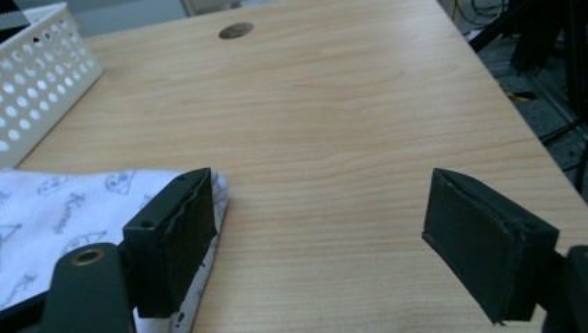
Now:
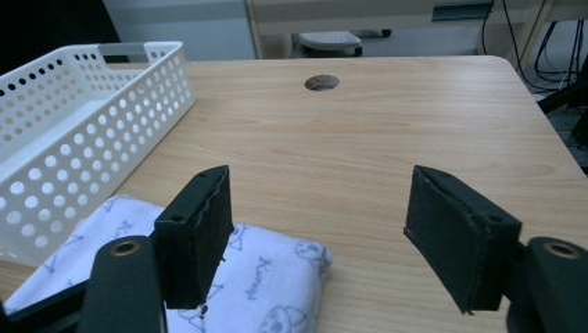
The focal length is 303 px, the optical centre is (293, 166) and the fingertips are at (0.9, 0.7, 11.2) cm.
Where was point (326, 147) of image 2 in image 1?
[237, 89]
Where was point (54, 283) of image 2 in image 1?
out of view
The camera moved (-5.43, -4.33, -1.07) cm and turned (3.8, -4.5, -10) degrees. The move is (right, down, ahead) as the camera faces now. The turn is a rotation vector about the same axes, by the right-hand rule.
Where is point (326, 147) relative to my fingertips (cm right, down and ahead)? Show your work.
In image 1: (237, 89)
Lens distortion: small
Corrected for the turn = (237, 89) rotated by (-3.8, 4.5, 10) degrees = (274, 104)
Parallax in x = 274 - 326 = -52 px
Pixels from centre = 274 - 293 = -19 px
Depth = (focal length * move right - pixels from centre * move ahead) / parallax = (303 * (-5.43) - (-19) * (-1.07)) / (-52) = (-1645.29 - 20.33) / (-52) = -1665.62 / (-52) = 32.0 cm
Right of the camera = (x - centre x) * depth / focal length = (326 - 293) * 32.0 / 303 = 3.5 cm
Down from the camera = (y - centre y) * depth / focal length = (147 - 166) * 32.0 / 303 = -2.0 cm
From the fingertips = (right, down, depth) - fingertips = (3.5, -2.0, 32.0) - (0.9, 0.7, 11.2) = (2.6, -2.7, 20.8) cm
Between the fingers? no
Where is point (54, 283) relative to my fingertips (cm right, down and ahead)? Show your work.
In image 1: out of view, so can't triangulate
Depth by eye ≈ 19.5 cm
Right of the camera ≈ -15.6 cm
Down from the camera ≈ 7.7 cm
From the fingertips = (right, down, depth) - fingertips = (-15.6, 7.7, 19.5) - (0.9, 0.7, 11.2) = (-16.5, 7.0, 8.3) cm
Between the fingers? no
